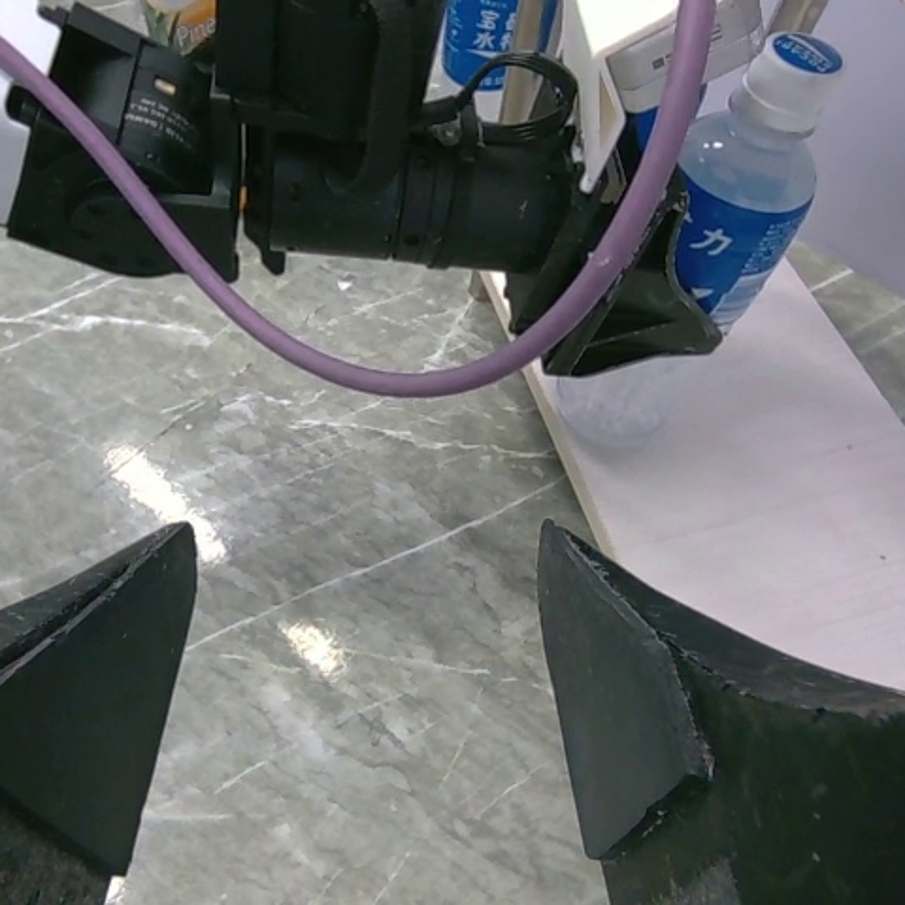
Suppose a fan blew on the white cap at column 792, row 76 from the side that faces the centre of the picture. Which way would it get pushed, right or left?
right

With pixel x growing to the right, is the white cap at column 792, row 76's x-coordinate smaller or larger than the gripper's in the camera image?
larger

